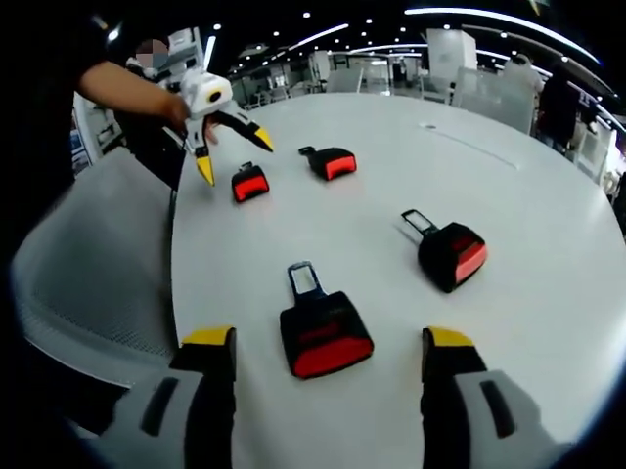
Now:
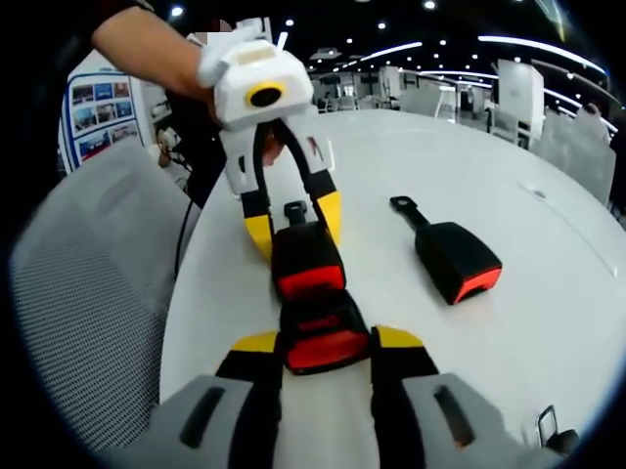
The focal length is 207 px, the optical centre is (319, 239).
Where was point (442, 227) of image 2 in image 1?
[324, 151]
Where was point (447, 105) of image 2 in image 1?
[380, 78]
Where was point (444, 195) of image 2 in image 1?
[340, 142]
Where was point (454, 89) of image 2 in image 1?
[385, 62]
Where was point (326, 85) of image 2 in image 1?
[257, 80]
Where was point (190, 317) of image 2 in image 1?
[189, 233]
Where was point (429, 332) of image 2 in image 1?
[320, 195]
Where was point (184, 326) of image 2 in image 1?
[186, 239]
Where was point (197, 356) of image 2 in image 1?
[197, 245]
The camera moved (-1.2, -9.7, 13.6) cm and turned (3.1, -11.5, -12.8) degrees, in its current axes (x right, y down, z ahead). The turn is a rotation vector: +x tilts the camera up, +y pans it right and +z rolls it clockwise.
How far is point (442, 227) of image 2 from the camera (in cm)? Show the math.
Same point in image 1: (324, 151)
Lens distortion: too large to triangulate
Depth by eye ~ 15.5 cm
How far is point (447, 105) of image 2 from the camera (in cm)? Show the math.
Same point in image 1: (380, 78)
Lens distortion: too large to triangulate
Depth by eye ~ 405.3 cm
